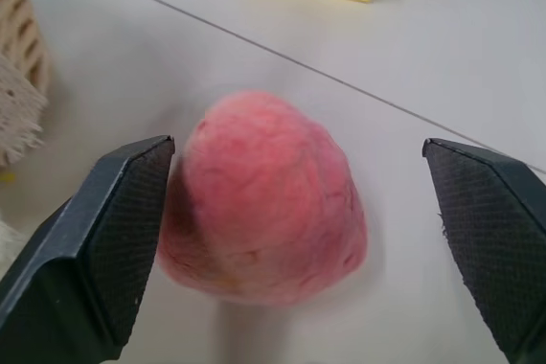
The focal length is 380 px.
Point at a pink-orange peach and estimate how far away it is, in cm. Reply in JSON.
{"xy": [266, 210], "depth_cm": 8.6}
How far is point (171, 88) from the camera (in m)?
0.183
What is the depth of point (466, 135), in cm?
19.4
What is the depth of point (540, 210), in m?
0.062
